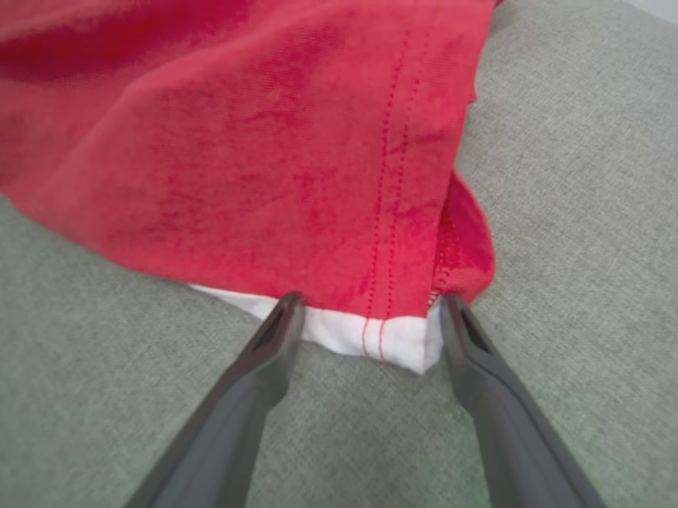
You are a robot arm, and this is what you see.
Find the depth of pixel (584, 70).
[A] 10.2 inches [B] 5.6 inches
B

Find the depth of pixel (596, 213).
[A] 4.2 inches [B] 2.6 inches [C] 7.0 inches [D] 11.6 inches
A

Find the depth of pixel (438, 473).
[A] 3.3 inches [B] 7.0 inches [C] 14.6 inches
A

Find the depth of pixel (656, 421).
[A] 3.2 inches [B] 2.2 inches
A

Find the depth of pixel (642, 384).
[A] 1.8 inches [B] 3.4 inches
B

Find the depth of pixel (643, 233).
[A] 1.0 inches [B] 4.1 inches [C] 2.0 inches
B

